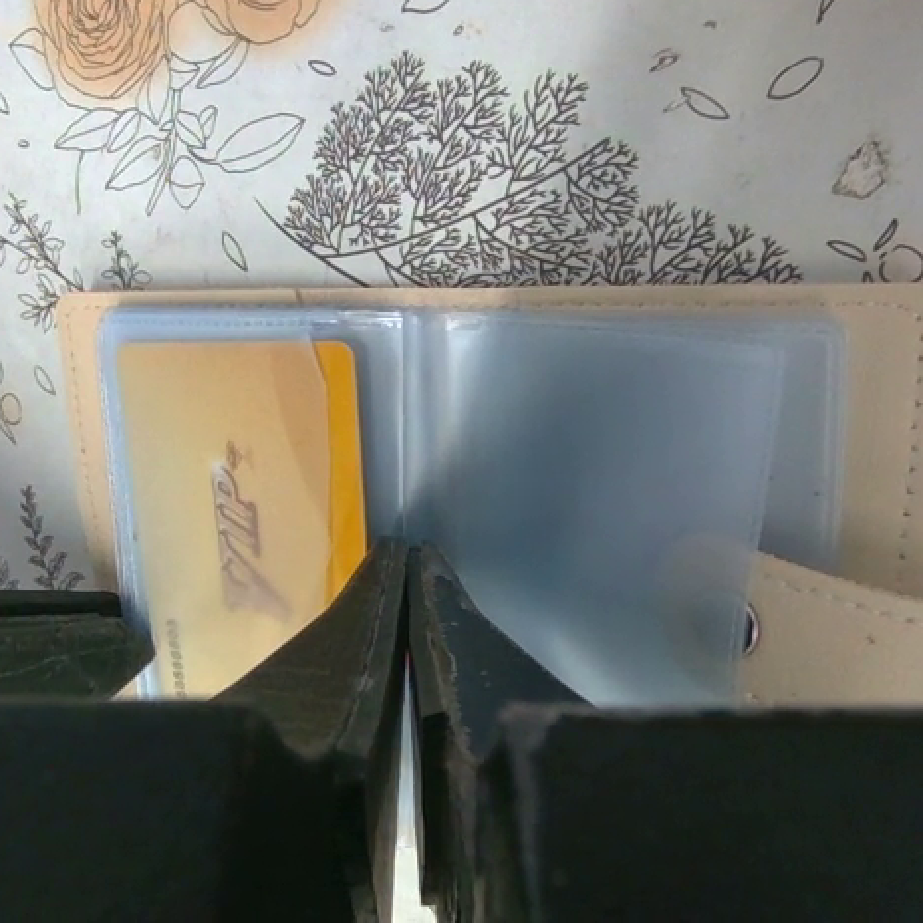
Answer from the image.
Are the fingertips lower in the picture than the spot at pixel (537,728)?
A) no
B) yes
A)

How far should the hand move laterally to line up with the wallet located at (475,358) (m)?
0.011 m to the right

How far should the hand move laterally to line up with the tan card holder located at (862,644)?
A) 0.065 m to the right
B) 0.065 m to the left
A)

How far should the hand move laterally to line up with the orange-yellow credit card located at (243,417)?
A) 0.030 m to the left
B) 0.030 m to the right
A)

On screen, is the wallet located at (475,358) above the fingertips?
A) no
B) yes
B)

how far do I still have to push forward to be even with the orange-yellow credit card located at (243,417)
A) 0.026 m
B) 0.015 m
A)

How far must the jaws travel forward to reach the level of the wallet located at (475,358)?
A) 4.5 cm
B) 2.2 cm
B)

